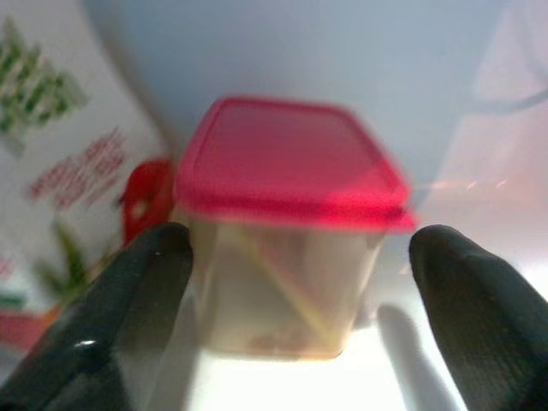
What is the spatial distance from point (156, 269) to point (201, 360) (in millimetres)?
57

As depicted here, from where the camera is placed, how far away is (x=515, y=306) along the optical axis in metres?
0.062

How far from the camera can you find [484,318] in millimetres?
66

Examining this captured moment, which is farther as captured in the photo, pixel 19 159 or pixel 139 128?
pixel 139 128

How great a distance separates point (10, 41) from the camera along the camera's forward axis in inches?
3.33

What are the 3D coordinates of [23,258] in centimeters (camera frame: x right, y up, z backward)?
(-6.1, -1.3, -8.3)

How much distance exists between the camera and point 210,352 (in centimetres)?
11.9

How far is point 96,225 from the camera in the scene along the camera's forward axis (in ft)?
0.336

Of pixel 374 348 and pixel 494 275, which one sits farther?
pixel 374 348

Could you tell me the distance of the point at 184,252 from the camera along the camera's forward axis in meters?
0.093

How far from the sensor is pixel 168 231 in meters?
0.089

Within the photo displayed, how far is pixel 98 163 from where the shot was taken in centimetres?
10.6

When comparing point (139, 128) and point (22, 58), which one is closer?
point (22, 58)

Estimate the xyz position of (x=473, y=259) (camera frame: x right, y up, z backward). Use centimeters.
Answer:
(4.2, -1.2, -7.5)

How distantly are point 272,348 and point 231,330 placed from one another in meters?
0.016

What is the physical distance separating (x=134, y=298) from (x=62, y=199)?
5.0 centimetres

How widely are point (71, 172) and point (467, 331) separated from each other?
4.24 inches

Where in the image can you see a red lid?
(291, 163)
